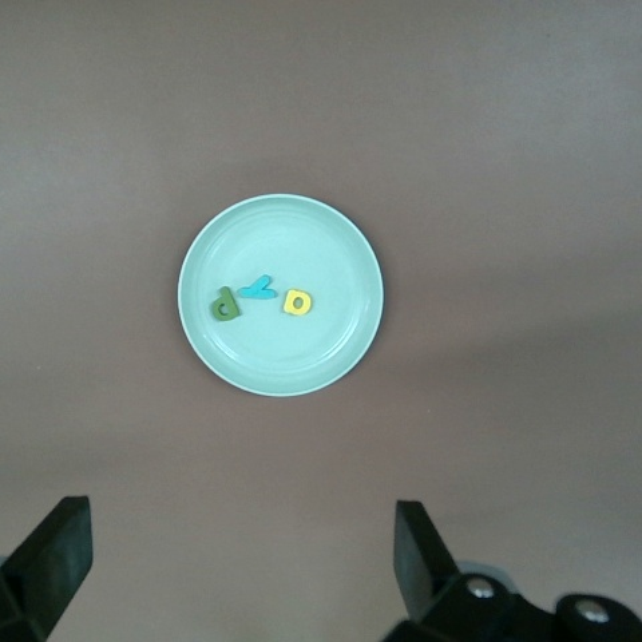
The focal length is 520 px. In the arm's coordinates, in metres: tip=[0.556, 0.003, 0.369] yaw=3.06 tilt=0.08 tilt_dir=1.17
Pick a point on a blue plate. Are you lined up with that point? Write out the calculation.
Blue plate: at (280, 288)
Where the gripper would land: (276, 311)
Gap right in the image ≈ 0.004 m
Gap up in the image ≈ 0.024 m
Image right, in the arm's axes = (cos(yaw), sin(yaw)) = (cos(3.06), sin(3.06)) = (-0.997, 0.082)
Image up, in the arm's axes = (-sin(yaw), cos(yaw)) = (-0.082, -0.997)
Move = gap right × image right + gap up × image up = 0.004 × (-0.997, 0.082) + 0.024 × (-0.082, -0.997) = (-0.006, -0.024) m
New position = tip + move = (0.556, 0.003) + (-0.006, -0.024) = (0.550, -0.021) m
Length of the move = √((-0.006)² + (-0.024)²) = 0.025 m
Lined up (within 0.02 m)? 0.025 ≥ 0.02, so no
